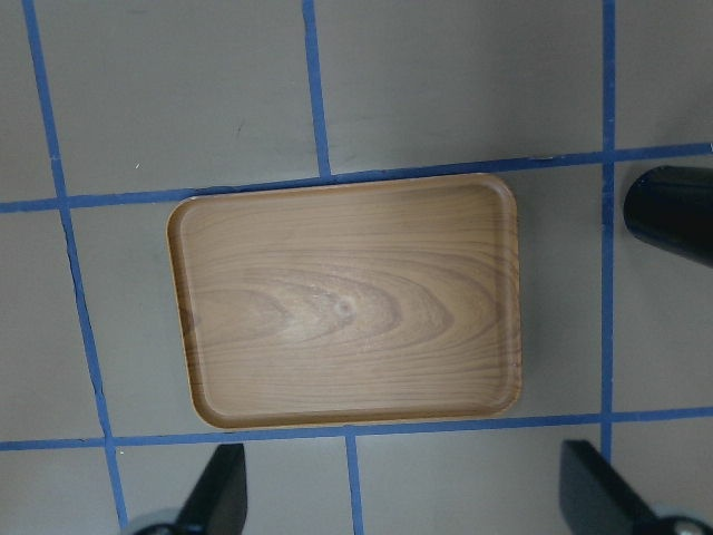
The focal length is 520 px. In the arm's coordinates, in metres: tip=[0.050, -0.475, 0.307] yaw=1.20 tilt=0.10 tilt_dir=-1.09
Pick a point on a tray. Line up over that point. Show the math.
Tray: at (350, 303)
Going straight down, the gripper lands at: (396, 271)
Error right in the image ≈ -0.042 m
Error up in the image ≈ -0.030 m
Image right, in the arm's axes = (cos(yaw), sin(yaw)) = (cos(1.20), sin(1.20)) = (0.362, 0.932)
Image up, in the arm's axes = (-sin(yaw), cos(yaw)) = (-0.932, 0.362)
Move = error right * image right + error up * image up = -0.042 * (0.362, 0.932) + (-0.030) * (-0.932, 0.362) = (0.013, -0.050) m
Goal = tip + move = (0.050, -0.475) + (0.013, -0.050) = (0.063, -0.525) m
Length of the move = sqrt(0.013^2 + (-0.050)^2) = 0.052 m
Already lined up (within 0.02 m)? 0.052 >= 0.02, so no
